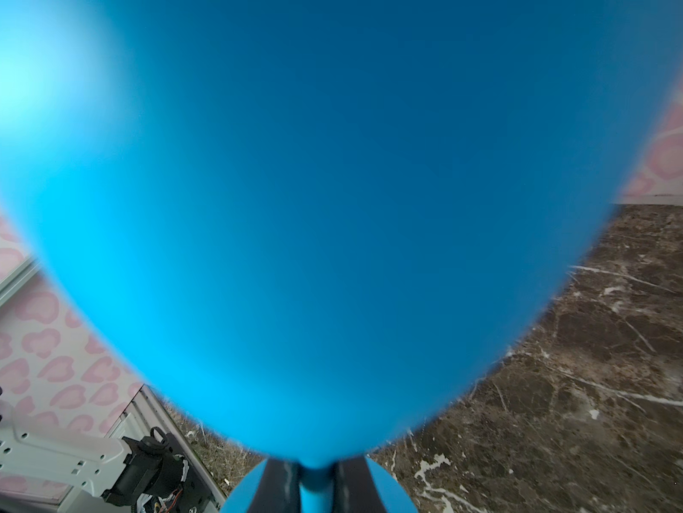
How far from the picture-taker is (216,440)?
21.89 inches

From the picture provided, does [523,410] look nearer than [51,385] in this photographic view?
Yes

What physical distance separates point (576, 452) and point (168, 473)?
0.464 m

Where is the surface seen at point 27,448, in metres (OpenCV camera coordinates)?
(-0.401, 0.228, 0.324)

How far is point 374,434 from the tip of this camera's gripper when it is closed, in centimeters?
3.6

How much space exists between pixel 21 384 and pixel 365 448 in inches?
35.02

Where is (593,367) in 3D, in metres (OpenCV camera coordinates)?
(0.327, 0.135, 0.410)

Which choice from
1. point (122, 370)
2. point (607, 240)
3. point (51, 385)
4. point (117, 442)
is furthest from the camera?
point (122, 370)

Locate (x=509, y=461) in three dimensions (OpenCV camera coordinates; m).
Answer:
(0.208, 0.239, 0.381)

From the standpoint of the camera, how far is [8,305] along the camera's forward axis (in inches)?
20.81

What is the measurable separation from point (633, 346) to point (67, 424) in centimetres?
109.7

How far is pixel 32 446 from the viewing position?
32.8 cm

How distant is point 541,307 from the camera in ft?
0.213

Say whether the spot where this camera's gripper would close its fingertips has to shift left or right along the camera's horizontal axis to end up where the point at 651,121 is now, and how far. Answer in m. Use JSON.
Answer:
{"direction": "right", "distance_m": 0.061}

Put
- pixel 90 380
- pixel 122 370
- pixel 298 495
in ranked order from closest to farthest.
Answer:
pixel 298 495 → pixel 90 380 → pixel 122 370

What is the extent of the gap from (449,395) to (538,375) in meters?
0.450

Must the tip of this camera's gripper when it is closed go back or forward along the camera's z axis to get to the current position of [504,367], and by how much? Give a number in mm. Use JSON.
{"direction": "forward", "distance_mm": 352}

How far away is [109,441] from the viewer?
43.3 centimetres

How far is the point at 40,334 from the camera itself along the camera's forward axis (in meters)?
0.573

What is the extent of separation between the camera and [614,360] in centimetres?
40.6

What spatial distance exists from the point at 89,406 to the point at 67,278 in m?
0.921

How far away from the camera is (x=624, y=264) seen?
1.548ft

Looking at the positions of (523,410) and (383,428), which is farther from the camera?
(523,410)

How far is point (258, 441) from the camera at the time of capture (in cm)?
6.0

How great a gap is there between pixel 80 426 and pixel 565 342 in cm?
102.9

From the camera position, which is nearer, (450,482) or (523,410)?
(450,482)

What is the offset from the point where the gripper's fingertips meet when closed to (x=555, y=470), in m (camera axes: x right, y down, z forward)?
(0.258, 0.183, 0.268)
